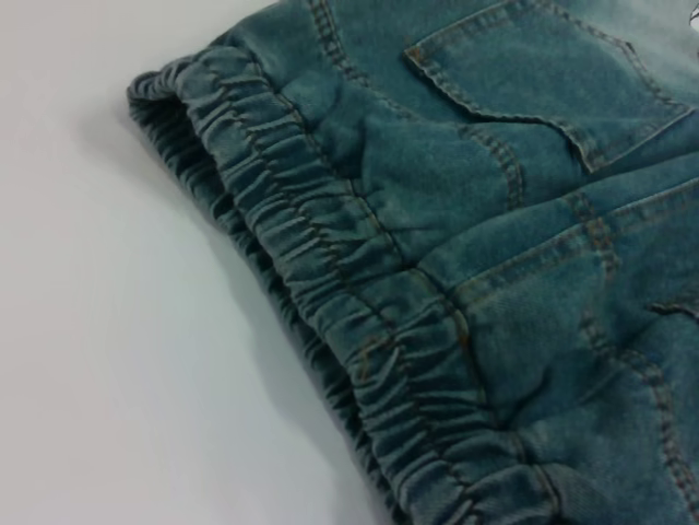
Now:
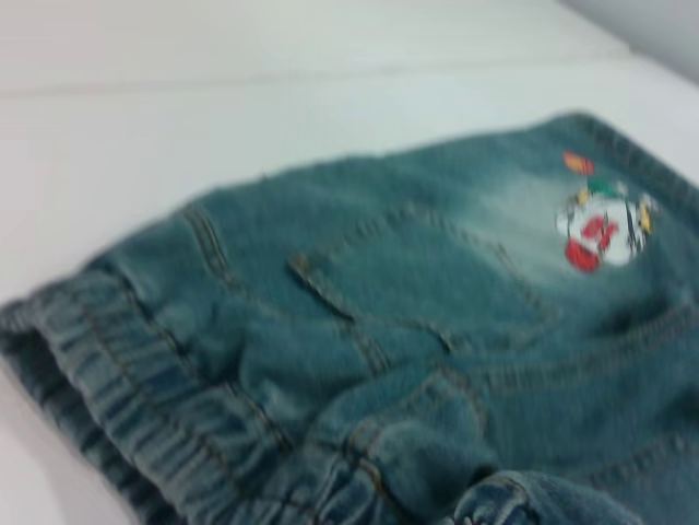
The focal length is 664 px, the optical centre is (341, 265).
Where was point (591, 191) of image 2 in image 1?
out of view
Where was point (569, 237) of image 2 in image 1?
out of view
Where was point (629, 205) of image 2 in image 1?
out of view
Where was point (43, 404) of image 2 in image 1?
[179, 175]
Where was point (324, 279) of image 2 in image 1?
[440, 70]
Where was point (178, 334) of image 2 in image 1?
[305, 109]
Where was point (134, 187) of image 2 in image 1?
out of view
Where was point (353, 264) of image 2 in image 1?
[470, 55]
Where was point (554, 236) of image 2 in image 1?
[687, 37]
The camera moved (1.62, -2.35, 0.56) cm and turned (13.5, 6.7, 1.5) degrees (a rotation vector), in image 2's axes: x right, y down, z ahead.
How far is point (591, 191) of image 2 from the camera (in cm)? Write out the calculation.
Match in image 1: out of view, so can't triangulate
Depth by eye ≈ 50.4 cm
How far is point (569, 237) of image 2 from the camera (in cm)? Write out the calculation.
Match in image 1: out of view, so can't triangulate
Depth by eye ≈ 44.7 cm
